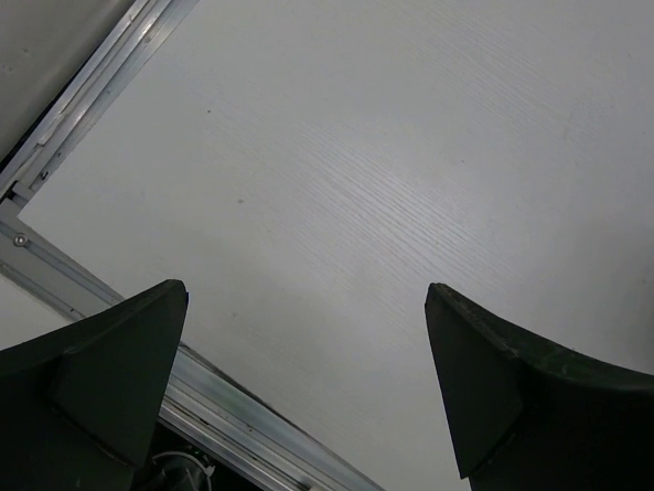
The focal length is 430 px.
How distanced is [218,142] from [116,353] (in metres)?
0.334

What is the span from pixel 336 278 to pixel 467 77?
239 millimetres

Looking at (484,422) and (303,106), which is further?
(303,106)

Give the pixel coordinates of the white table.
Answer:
(394,139)

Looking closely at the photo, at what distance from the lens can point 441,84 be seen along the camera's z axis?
0.429m

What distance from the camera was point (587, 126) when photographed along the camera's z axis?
436 mm

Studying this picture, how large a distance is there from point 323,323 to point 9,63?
370mm

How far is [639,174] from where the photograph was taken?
1.429ft

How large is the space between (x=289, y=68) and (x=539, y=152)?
0.261m

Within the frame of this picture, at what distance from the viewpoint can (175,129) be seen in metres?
0.405

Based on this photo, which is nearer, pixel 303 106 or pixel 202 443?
pixel 202 443

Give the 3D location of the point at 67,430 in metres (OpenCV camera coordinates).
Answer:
(-0.050, 0.035, 0.081)

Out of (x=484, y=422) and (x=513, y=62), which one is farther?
(x=513, y=62)

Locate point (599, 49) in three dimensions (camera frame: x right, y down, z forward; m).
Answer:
(0.281, -0.203, 0.446)

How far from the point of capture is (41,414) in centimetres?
7.4

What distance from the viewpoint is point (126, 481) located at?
4.21 inches

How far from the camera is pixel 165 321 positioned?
0.433 feet

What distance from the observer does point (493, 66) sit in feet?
1.427
